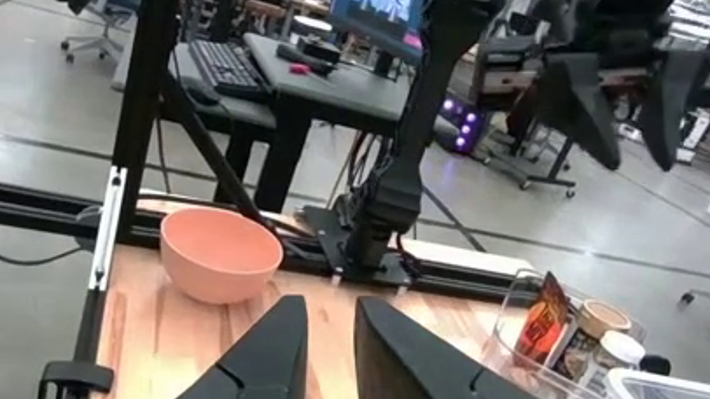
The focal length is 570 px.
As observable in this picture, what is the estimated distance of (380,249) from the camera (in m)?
0.848

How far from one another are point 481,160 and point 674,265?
1736mm

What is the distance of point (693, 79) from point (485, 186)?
173.88 inches

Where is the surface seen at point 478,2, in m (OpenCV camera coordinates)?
(0.150, -0.244, 0.743)

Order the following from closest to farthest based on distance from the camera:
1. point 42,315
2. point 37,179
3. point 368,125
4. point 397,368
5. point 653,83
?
1. point 397,368
2. point 653,83
3. point 368,125
4. point 42,315
5. point 37,179

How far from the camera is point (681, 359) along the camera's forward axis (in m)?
3.088

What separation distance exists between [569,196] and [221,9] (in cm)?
342.9

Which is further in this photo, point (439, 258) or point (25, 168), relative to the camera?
point (25, 168)

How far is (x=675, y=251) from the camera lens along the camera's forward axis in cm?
477.4

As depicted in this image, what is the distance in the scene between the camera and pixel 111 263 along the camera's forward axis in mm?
639

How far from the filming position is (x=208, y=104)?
3.909 feet

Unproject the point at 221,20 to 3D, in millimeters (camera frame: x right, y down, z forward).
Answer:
(-810, -1078, 3384)

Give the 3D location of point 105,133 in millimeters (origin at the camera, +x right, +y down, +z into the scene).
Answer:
(-1454, -385, 3171)

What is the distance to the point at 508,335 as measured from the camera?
0.859m

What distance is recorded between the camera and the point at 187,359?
1.853 feet

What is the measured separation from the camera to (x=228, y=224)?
2.388 ft

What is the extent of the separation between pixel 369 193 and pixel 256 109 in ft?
1.786

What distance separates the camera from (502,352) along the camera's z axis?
30.19 inches

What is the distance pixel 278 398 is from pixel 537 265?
370.4 centimetres

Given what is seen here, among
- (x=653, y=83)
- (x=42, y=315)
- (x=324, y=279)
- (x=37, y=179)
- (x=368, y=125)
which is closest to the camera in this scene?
(x=653, y=83)

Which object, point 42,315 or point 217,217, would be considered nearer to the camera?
point 217,217
